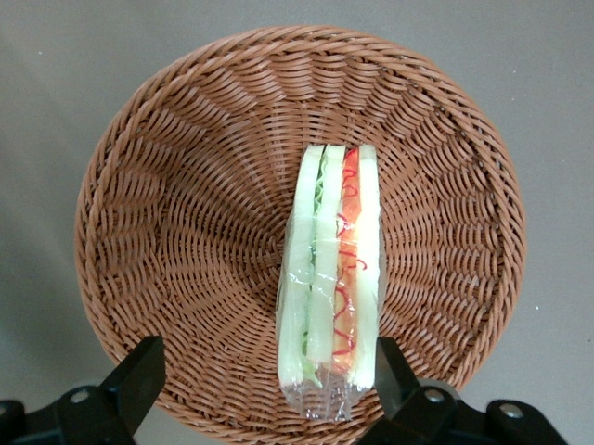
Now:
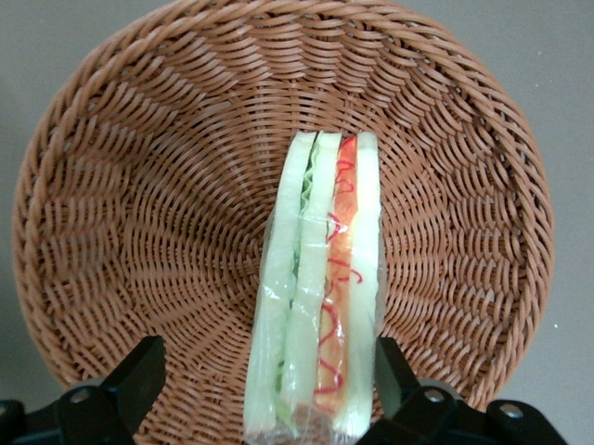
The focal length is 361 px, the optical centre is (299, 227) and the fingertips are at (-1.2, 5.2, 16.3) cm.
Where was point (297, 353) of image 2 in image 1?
[318, 324]
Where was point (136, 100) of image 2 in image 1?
[174, 122]
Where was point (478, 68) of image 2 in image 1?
[458, 91]
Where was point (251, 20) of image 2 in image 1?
[269, 57]
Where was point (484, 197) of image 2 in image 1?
[468, 197]
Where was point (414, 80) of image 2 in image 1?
[405, 100]
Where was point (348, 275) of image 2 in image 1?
[355, 264]
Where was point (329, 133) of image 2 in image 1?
[335, 146]
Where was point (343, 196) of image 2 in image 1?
[349, 199]
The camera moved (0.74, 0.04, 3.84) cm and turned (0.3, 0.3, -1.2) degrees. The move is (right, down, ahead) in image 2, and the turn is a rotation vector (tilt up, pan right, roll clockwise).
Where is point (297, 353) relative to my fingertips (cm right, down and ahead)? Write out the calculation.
In image 1: (318, 324)
Lens distortion: small
Without the rotation = (318, 324) rotated by (-0.3, -0.3, 1.2) degrees = (314, 326)
Shift in y = 326 - 353 = -27 px
Pixels from centre = 326 - 227 = 99 px
Depth = (focal length * move down - pixels from centre * move ahead) / shift = (361 * 0.04 - 99 * 3.84) / (-27) = (14.44 - 380.16) / (-27) = -365.72 / (-27) = 13.5 cm
Right of the camera = (x - centre x) * depth / focal length = (297 - 299) * 13.5 / 361 = -0.1 cm
Down from the camera = (y - centre y) * depth / focal length = (353 - 227) * 13.5 / 361 = 4.7 cm
From the fingertips = (right, down, depth) - fingertips = (-0.1, 4.7, 13.5) - (-1.2, 5.2, 16.3) = (1.1, -0.5, -2.8) cm
Would closing now pinch that exact spot? maybe
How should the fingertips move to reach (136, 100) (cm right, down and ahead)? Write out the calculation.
In image 1: (174, 122)
Lens distortion: small
Without the rotation = (174, 122) rotated by (-0.3, -0.3, 1.2) degrees = (174, 121)
Shift in x = 174 - 136 = 38 px
Pixels from centre = 174 - 299 = -125 px
Depth = (focal length * move right - pixels from centre * move ahead) / shift = (361 * 0.74 - (-125) * 3.84) / 38 = (267.14 - (-480)) / 38 = 747.14 / 38 = 19.7 cm
Right of the camera = (x - centre x) * depth / focal length = (136 - 299) * 19.7 / 361 = -8.9 cm
Down from the camera = (y - centre y) * depth / focal length = (100 - 227) * 19.7 / 361 = -6.9 cm
From the fingertips = (right, down, depth) - fingertips = (-8.9, -6.9, 19.7) - (-1.2, 5.2, 16.3) = (-7.7, -12.1, 3.4) cm
Would closing now pinch that exact spot? no
